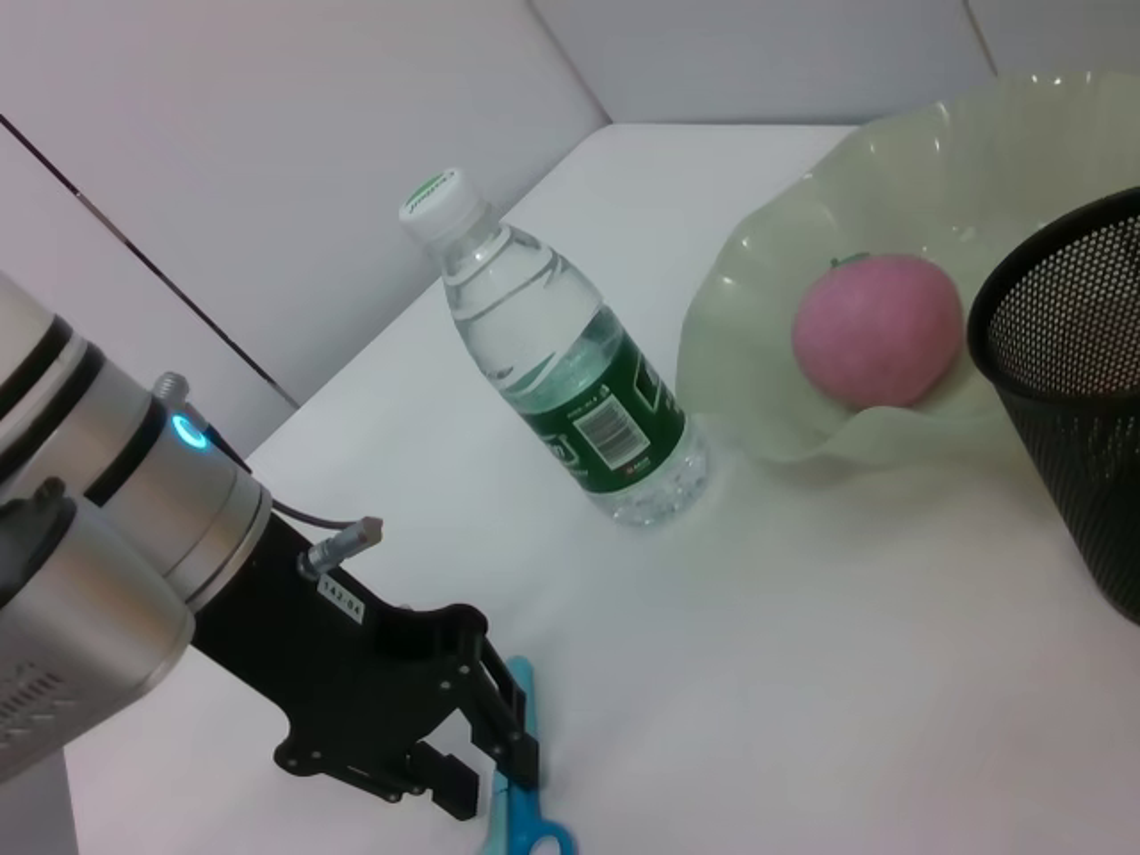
The breadth of the bottle is about 58 mm.
From one end to the other, the bottle is roughly 179 mm.
The actual distance between the pink peach at (875, 328) and the bottle at (565, 383) is close to 124 mm.
